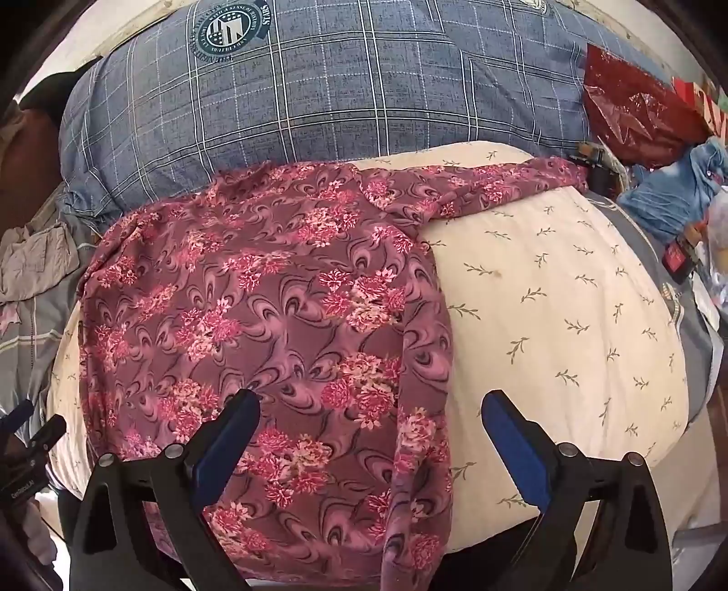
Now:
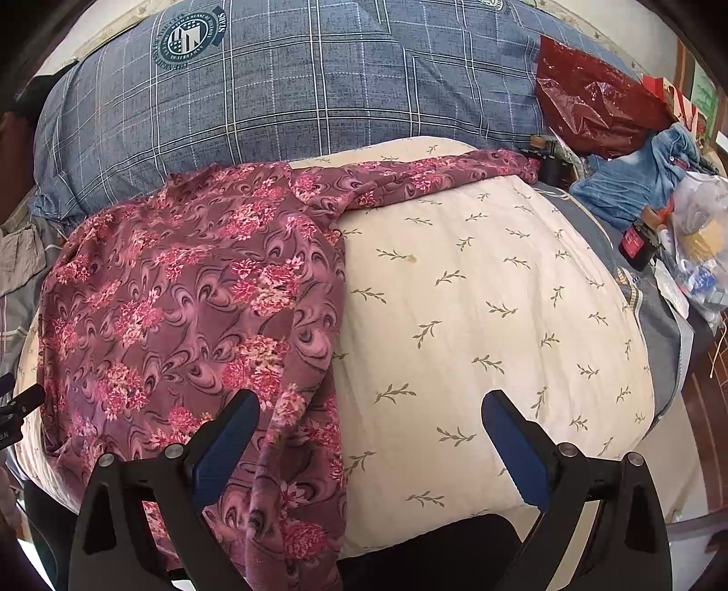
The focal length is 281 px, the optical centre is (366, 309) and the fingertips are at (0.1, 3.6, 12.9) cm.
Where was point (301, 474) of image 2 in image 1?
[421, 490]
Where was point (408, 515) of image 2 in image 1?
[498, 516]
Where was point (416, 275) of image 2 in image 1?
[503, 291]
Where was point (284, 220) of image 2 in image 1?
[369, 229]
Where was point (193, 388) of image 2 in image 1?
[287, 408]
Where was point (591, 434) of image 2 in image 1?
[640, 440]
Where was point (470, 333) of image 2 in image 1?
[553, 349]
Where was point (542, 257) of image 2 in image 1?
[605, 275]
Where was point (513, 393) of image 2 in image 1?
[586, 403]
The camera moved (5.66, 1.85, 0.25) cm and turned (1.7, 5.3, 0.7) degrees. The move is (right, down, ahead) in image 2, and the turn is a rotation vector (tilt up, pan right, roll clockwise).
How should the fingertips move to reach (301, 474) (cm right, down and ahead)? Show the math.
Same point in image 1: (421, 490)
Lens distortion: too large to triangulate
Estimated depth ≈ 13.2 cm
Right of the camera ≈ -3.6 cm
Down from the camera ≈ 9.1 cm
From the fingertips = (right, down, depth) - fingertips = (-3.6, 9.1, 13.2) - (0.1, 3.6, 12.9) = (-3.7, 5.5, 0.3) cm
Is that point where the fingertips would close? no
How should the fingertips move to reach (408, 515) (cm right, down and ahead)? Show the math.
Same point in image 1: (498, 516)
Lens distortion: too large to triangulate
Estimated depth ≈ 13.9 cm
Right of the camera ≈ 2.6 cm
Down from the camera ≈ 12.9 cm
From the fingertips = (right, down, depth) - fingertips = (2.6, 12.9, 13.9) - (0.1, 3.6, 12.9) = (2.5, 9.3, 1.0) cm
Is that point where the fingertips would close? no
